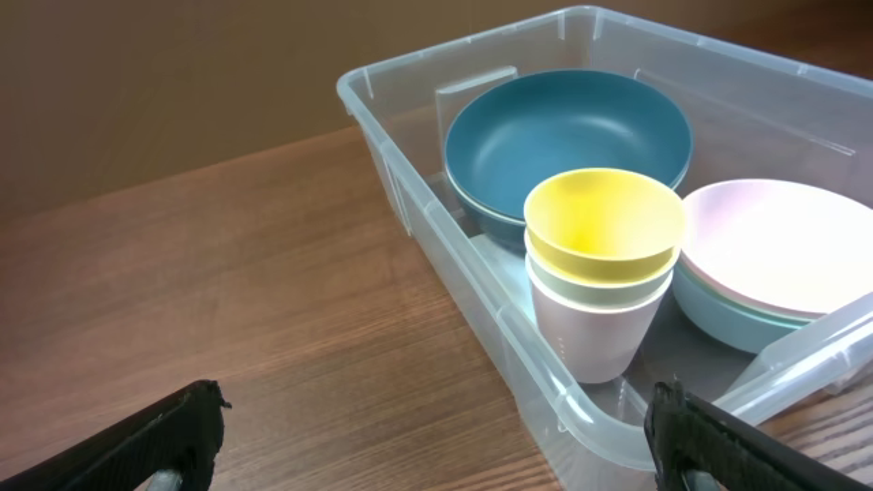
[INFO] the container located at 778,111 left or right of hand: right
[INFO] fingertip plane to the blue bowl located at 565,120: 36.9cm
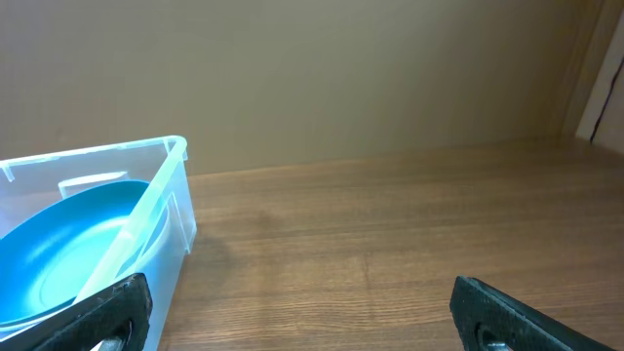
[INFO] the blue bowl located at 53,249 left or right of hand: left
[INFO] fingertip plane to the blue bowl: 23.9cm
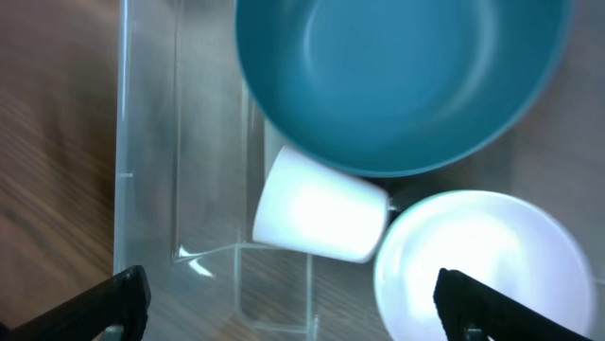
[INFO] the blue bowl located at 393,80 left or right of hand: right
[INFO] fingertip plane to the blue bowl: 17.5cm
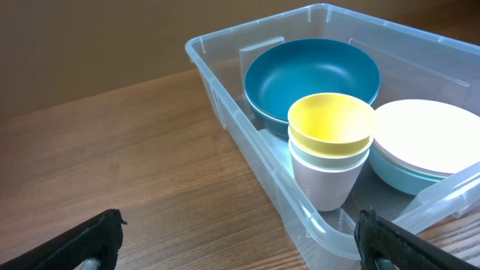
[INFO] the white cup located at 325,184 left or right of hand: right
[INFO] fingertip plane to the yellow cup located at 331,117: 15.7cm
